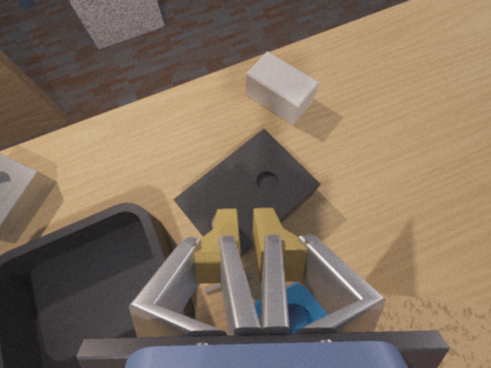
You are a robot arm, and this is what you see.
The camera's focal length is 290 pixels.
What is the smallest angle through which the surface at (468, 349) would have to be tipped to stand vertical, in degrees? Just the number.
16
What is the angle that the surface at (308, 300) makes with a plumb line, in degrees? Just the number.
90
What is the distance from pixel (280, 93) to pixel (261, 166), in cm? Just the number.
7
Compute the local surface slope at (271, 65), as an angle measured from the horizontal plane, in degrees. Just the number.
0
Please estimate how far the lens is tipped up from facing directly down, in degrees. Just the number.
19
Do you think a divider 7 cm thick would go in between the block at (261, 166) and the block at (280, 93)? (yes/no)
No.
